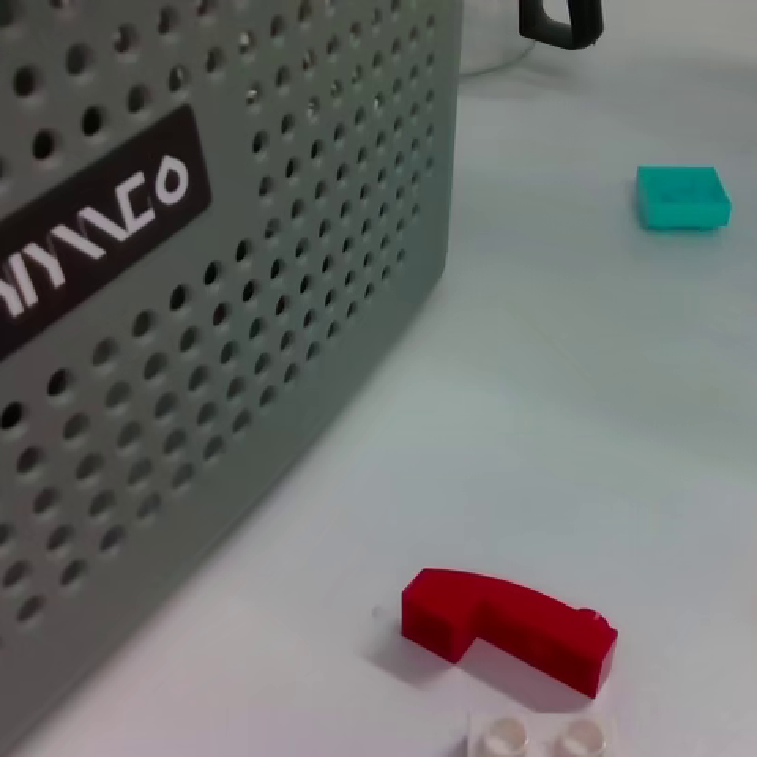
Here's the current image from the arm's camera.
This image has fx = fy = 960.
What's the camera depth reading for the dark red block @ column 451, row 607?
21.9 cm

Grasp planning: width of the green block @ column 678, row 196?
3.4 cm

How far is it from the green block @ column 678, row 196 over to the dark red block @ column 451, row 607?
21.8 cm

